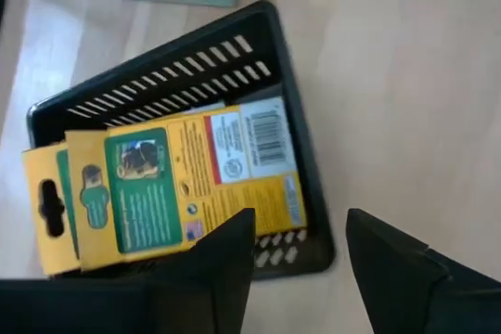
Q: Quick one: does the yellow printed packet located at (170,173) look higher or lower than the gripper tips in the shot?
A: Higher
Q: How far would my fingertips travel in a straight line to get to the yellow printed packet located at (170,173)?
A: Around 81 mm
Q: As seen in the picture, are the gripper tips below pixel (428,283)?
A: Nope
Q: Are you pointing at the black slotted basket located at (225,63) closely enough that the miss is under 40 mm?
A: Nope
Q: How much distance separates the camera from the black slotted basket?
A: Around 151 mm
